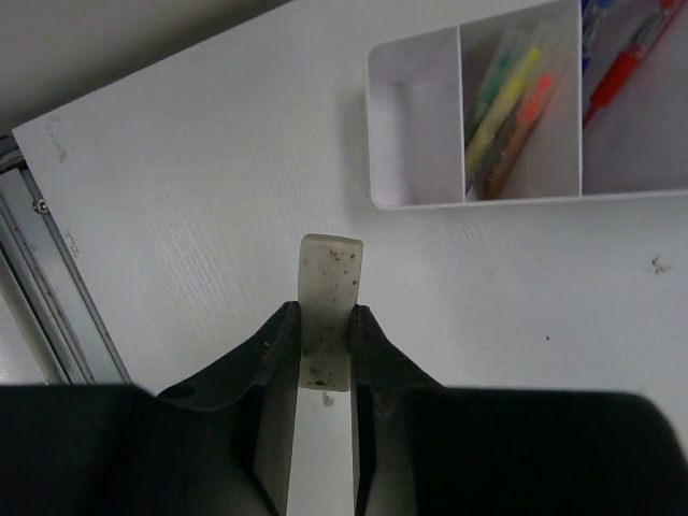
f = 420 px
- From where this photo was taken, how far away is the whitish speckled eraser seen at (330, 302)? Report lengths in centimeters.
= 13.5
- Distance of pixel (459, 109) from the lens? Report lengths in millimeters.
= 221
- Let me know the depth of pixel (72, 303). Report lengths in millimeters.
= 329
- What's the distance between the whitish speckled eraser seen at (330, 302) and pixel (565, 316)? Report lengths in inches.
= 10.1
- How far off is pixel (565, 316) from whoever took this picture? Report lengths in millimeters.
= 321
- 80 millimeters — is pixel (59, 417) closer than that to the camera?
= yes
